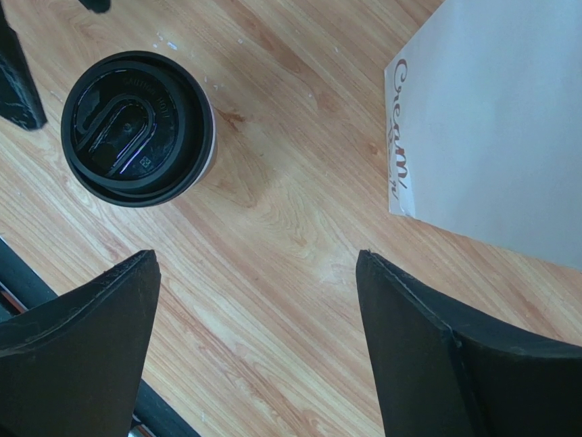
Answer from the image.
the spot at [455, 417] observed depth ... 7.6 cm.
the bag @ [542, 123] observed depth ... 14.0 cm.
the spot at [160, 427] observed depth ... 35.8 cm.
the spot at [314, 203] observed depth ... 34.3 cm.
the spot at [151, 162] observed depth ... 23.2 cm.
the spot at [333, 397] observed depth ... 35.1 cm.
